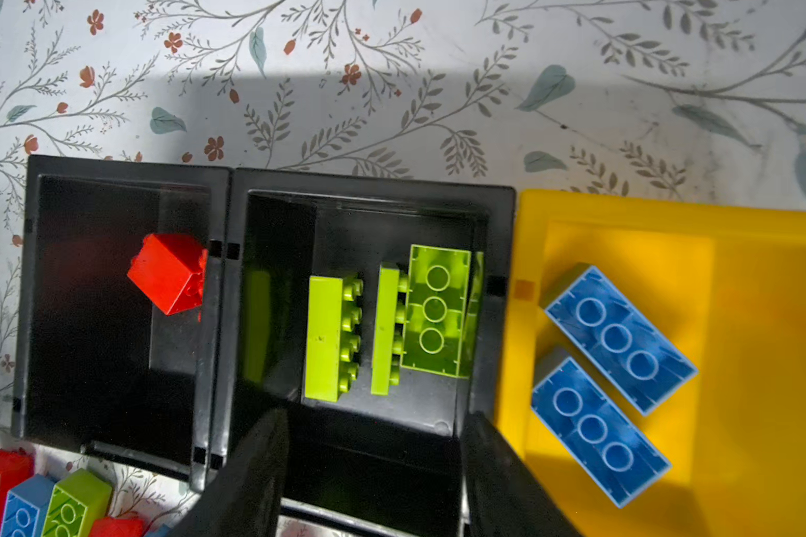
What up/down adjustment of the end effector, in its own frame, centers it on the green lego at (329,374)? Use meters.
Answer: 0.063 down
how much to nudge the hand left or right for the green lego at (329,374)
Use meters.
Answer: 0.028 left
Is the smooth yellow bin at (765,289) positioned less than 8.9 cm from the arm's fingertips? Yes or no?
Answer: No.
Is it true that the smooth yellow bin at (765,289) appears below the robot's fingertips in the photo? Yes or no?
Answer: No.
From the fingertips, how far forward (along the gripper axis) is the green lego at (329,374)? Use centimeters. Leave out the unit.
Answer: 7.7
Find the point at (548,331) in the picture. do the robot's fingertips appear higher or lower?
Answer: Lower.
